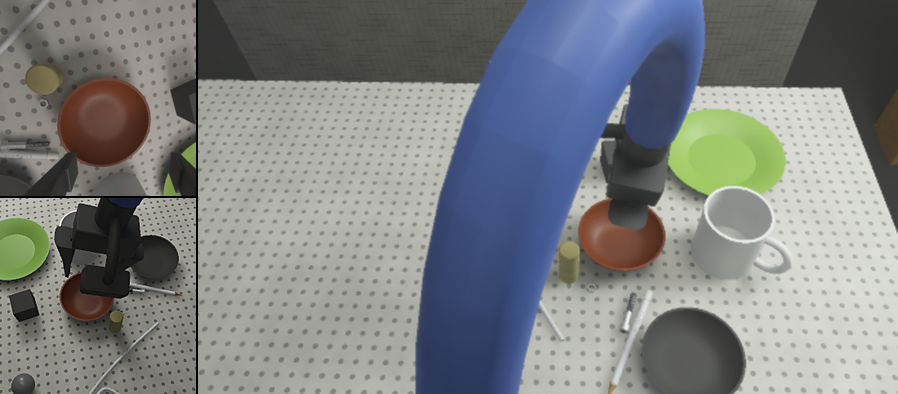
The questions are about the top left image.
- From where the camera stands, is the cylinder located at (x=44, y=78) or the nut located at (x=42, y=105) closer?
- the cylinder
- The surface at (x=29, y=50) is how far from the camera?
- 18.7 cm
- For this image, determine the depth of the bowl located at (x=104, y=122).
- 20.7 cm
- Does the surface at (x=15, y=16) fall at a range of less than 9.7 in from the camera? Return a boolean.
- true
